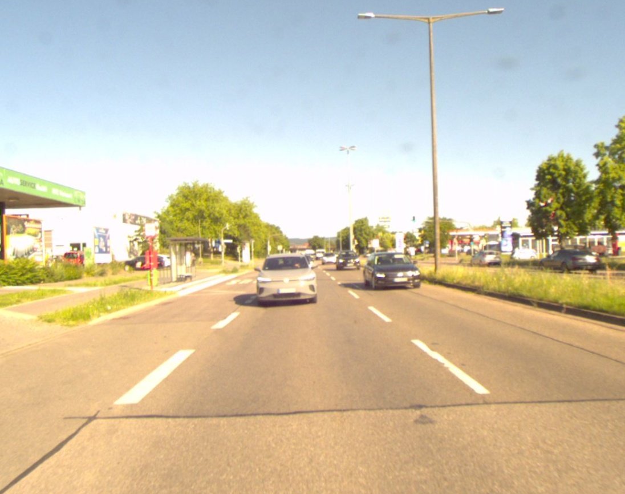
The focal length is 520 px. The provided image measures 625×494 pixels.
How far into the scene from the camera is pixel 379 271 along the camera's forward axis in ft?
69.1

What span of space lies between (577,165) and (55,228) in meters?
54.3

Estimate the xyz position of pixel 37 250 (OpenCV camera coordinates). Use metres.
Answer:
(-15.15, 0.20, 27.96)

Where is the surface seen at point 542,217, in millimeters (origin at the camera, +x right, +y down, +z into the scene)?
(24227, -3097, 56166)

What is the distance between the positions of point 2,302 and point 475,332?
16.5 m

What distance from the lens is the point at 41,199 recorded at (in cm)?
3371

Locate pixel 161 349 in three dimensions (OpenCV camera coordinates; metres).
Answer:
(-2.85, 1.93, 9.54)

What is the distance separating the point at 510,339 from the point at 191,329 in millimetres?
7065

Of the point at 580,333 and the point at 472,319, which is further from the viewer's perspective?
the point at 472,319

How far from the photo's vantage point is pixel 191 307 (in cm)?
1756

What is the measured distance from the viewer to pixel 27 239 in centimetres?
2692

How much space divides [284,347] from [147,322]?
239 inches

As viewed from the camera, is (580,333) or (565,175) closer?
(580,333)

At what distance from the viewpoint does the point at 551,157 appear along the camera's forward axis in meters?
55.5

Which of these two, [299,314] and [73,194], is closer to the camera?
[299,314]

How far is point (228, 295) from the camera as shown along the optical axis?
21.8 m

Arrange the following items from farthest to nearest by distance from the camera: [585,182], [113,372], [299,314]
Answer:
[585,182], [299,314], [113,372]

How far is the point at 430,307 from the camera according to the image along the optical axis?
14.4 metres

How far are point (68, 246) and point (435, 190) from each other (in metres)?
45.4

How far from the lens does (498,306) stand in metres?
13.8

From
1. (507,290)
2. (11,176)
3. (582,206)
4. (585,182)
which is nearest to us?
(507,290)

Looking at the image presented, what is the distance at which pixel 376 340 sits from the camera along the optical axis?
31.0 ft

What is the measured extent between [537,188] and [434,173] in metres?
36.1
